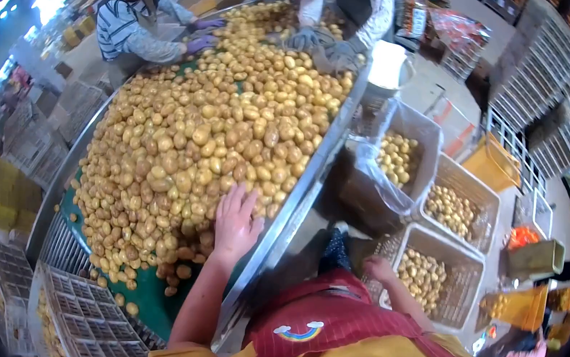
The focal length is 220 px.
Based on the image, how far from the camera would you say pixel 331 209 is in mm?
1308

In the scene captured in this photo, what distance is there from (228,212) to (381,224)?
0.944m

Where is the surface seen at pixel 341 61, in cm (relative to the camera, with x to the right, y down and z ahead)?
(21.7, -43.1, 72.5)

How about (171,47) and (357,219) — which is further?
(357,219)

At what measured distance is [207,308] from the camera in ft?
1.163

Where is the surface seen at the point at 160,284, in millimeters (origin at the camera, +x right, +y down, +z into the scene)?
(-385, 339, 558)

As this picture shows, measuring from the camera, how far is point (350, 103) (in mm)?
662

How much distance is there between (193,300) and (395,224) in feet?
3.349

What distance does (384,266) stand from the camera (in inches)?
21.10

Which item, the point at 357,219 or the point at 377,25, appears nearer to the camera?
the point at 377,25

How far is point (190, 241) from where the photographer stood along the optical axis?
0.557 meters

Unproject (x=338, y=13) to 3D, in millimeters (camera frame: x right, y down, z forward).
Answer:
(290, -851, 896)

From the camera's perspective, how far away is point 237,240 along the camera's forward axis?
0.415 meters

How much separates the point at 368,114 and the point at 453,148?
0.890 metres

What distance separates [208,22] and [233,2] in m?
1.076

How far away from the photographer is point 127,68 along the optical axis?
733mm

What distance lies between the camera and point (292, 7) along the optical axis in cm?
99.1

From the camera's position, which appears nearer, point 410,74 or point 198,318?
point 198,318

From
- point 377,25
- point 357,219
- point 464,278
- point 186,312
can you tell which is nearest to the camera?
point 186,312

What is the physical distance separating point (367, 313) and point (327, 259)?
73.1 cm

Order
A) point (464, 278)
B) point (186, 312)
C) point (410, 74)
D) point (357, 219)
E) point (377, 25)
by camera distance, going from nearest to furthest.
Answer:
1. point (186, 312)
2. point (377, 25)
3. point (464, 278)
4. point (410, 74)
5. point (357, 219)

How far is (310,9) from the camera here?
77.5 centimetres

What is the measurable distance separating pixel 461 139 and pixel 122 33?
59.68 inches
